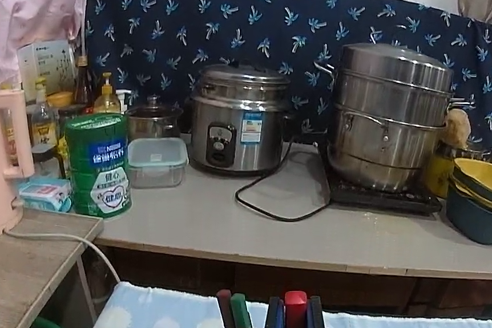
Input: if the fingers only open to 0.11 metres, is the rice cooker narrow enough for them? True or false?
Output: false
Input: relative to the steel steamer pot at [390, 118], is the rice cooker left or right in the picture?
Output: left
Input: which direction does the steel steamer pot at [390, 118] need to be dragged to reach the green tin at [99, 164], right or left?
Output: left
